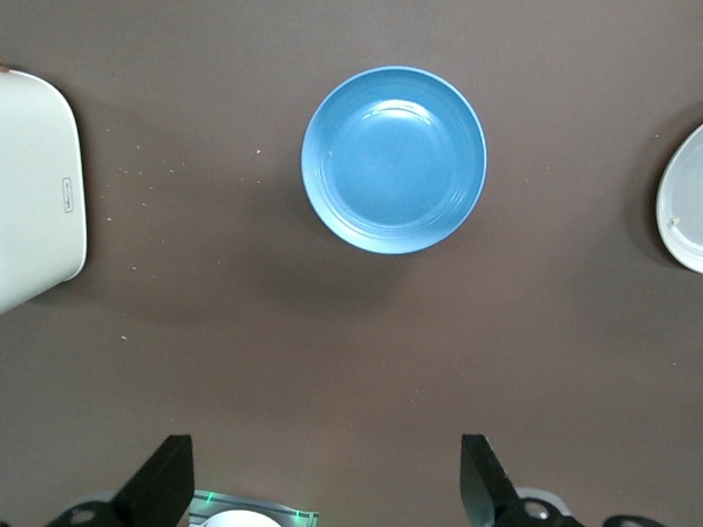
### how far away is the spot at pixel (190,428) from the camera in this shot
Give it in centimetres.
about 63.9 centimetres

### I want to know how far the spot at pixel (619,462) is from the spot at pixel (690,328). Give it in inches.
about 8.7 inches

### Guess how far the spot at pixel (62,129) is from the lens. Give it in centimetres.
about 47.2 centimetres

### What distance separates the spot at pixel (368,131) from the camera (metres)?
about 0.496 metres

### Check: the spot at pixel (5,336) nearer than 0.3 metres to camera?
nope

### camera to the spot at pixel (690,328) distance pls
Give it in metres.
about 0.570 metres

